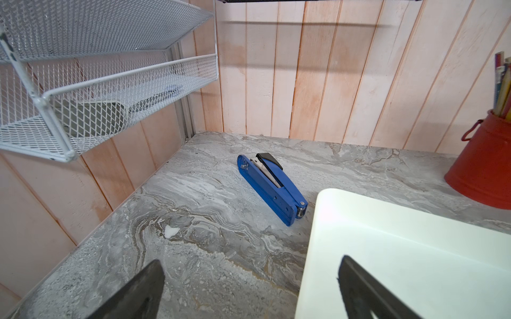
fingertip distance (the blue stapler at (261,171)) = 213 mm
